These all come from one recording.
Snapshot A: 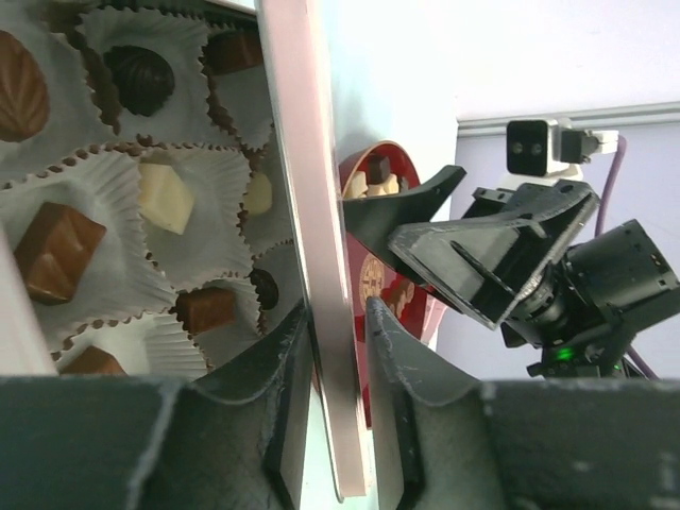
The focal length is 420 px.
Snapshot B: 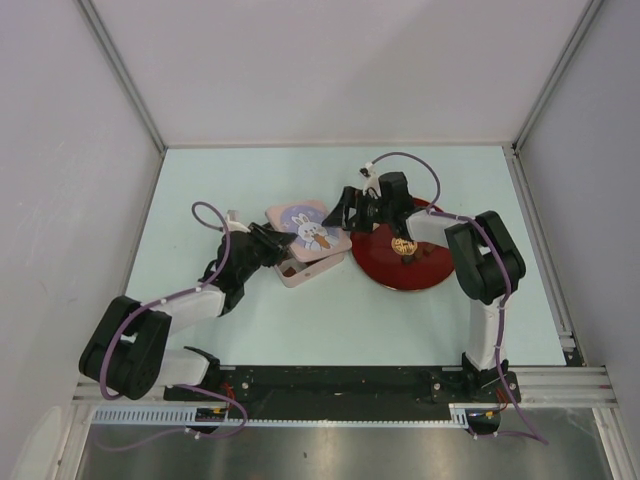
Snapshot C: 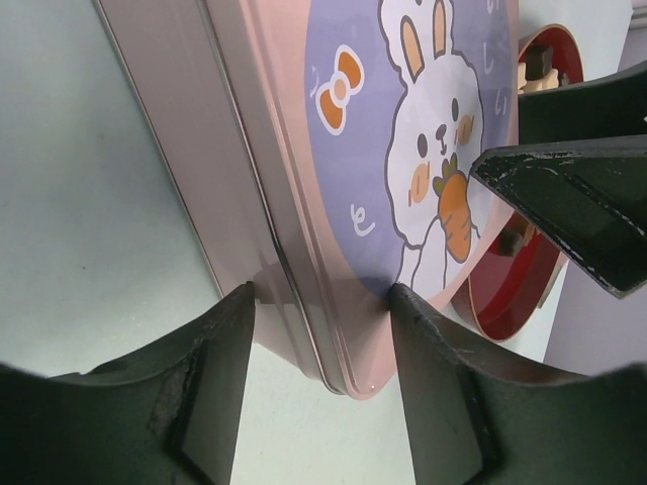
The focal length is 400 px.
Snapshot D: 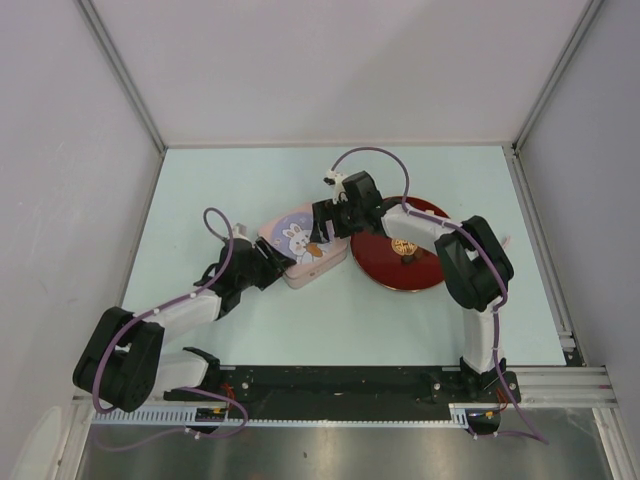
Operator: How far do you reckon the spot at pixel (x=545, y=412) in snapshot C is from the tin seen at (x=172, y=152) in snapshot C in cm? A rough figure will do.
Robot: around 13 cm
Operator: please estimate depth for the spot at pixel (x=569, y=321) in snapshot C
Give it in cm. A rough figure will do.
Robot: around 70 cm
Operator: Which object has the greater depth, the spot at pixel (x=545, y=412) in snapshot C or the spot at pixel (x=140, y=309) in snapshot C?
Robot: the spot at pixel (x=140, y=309) in snapshot C
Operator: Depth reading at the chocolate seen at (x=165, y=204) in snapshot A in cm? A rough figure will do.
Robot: around 18 cm
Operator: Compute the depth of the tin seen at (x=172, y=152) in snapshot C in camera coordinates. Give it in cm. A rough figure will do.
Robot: around 14 cm
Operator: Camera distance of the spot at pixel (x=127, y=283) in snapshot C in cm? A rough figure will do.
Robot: around 15 cm
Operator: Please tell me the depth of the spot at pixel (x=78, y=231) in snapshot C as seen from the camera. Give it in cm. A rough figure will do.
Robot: around 13 cm
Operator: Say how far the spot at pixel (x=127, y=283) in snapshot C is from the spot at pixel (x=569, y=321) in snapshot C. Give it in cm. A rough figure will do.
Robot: around 77 cm
